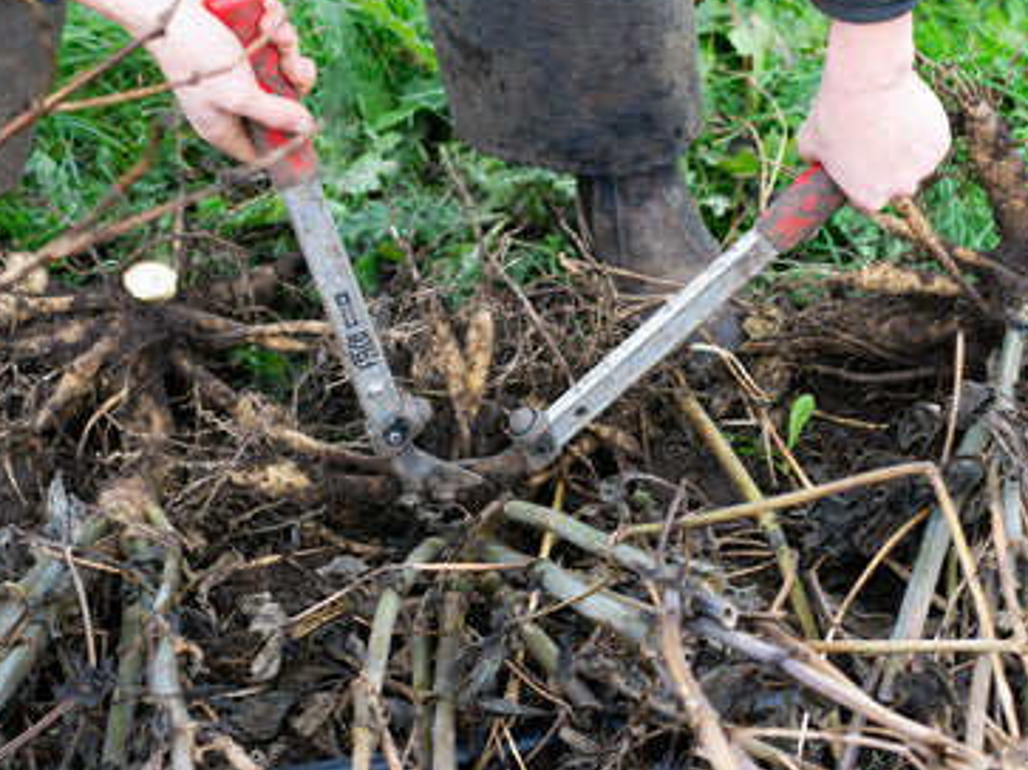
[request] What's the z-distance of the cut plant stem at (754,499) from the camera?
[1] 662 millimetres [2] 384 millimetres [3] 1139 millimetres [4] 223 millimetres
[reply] 3
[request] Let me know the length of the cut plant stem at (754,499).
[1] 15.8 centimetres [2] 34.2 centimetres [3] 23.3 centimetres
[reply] 1
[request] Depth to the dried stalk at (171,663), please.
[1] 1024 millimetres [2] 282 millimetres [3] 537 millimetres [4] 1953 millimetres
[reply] 1
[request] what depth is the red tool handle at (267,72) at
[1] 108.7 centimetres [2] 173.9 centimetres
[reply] 1
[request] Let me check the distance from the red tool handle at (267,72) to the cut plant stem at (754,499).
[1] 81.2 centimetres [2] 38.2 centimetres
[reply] 2
